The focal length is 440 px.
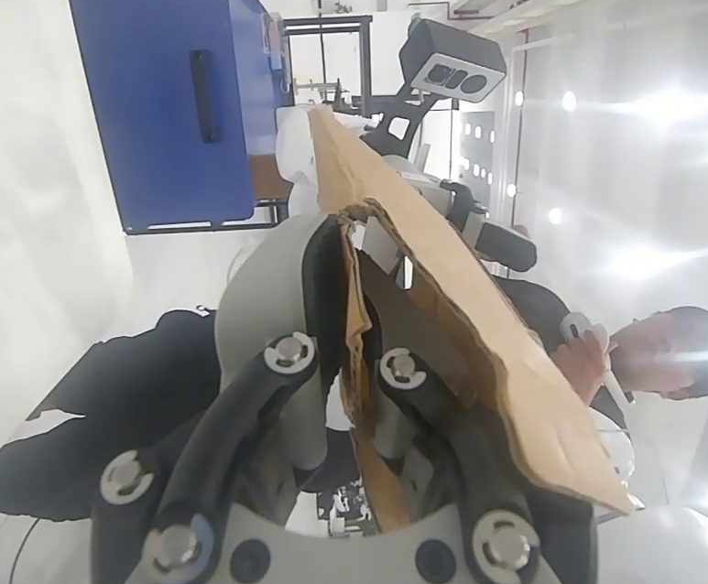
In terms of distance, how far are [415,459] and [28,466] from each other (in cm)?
106.8

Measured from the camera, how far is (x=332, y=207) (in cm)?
12.8

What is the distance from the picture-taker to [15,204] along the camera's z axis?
39.3 centimetres

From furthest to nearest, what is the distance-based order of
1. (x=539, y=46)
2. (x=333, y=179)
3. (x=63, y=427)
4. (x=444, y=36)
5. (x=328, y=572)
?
(x=539, y=46), (x=63, y=427), (x=444, y=36), (x=333, y=179), (x=328, y=572)

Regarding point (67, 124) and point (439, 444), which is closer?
point (439, 444)

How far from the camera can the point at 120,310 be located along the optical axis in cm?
58.2

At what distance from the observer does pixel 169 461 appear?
0.078m

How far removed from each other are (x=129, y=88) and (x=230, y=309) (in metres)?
0.690

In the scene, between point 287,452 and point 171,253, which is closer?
point 287,452

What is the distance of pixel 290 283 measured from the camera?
109 millimetres

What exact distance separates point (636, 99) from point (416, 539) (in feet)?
19.953

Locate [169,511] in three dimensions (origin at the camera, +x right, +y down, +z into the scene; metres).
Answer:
(-0.027, 0.033, 0.066)

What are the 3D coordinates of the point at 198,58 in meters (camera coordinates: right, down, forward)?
(-0.233, -0.348, 0.621)

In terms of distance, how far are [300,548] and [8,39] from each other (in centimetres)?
52.5

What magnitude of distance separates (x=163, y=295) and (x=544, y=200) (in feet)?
19.177

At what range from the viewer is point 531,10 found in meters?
5.780

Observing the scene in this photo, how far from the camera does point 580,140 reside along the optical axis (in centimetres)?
564.5

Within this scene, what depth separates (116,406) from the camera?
0.865 metres

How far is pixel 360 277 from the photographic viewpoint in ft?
0.382

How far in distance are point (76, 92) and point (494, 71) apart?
475 millimetres

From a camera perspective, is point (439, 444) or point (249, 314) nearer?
point (439, 444)

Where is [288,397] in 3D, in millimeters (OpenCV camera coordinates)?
(-13, 20, 86)

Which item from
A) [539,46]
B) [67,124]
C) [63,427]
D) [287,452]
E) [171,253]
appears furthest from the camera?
[539,46]
